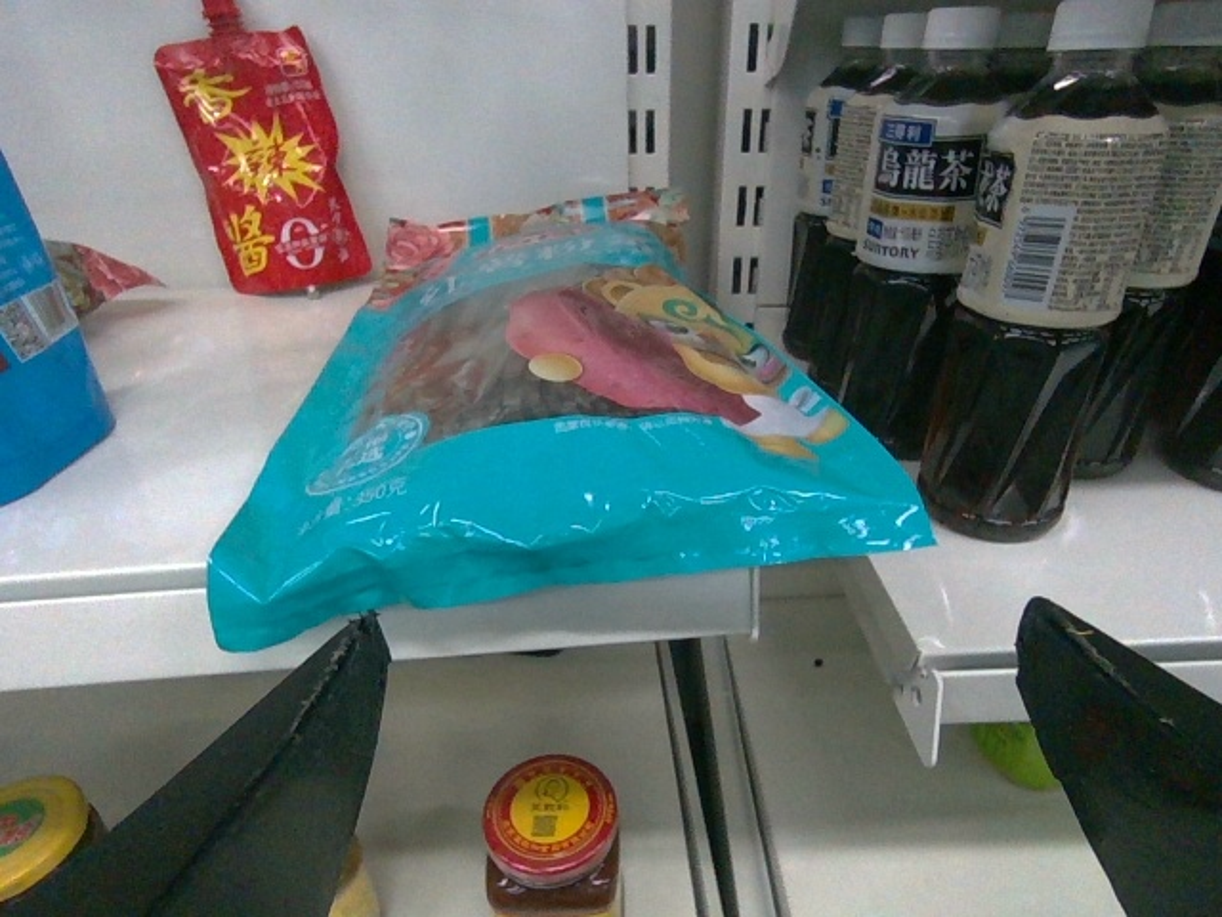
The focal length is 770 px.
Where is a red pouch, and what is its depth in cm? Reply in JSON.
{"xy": [243, 90], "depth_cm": 45.6}
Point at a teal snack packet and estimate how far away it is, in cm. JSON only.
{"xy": [537, 419], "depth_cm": 24.3}
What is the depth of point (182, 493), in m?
0.295
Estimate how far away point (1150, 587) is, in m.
0.314
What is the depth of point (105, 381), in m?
0.390
